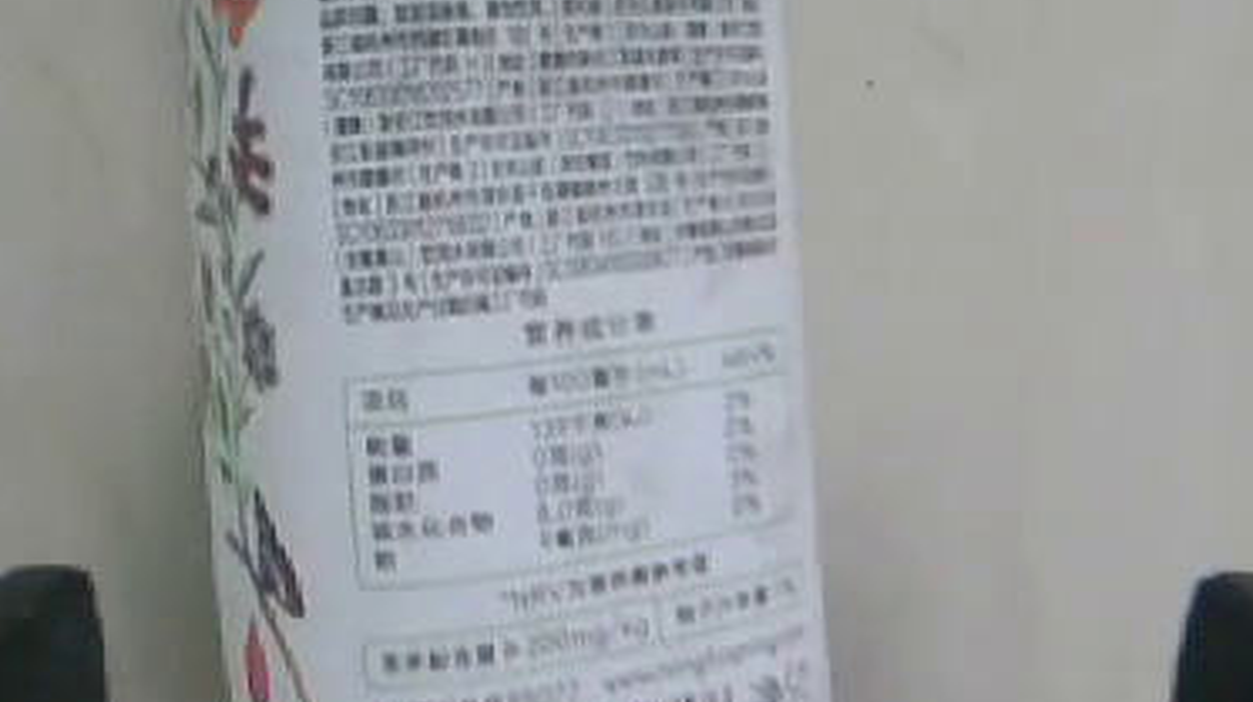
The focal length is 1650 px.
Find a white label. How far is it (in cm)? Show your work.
Pixel: (525, 367)
Opposite edges: (207, 362), (797, 320)
Apparent size = √((797 − 207)² + (362 − 320)²) = 591 px
Real size ≈ 6.0 cm
Distance = focal length × real size / apparent size = 1650 × 6.0 / 591 = 16.8 cm
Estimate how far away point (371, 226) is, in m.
0.150
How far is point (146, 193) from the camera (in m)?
0.199
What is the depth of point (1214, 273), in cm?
27.3
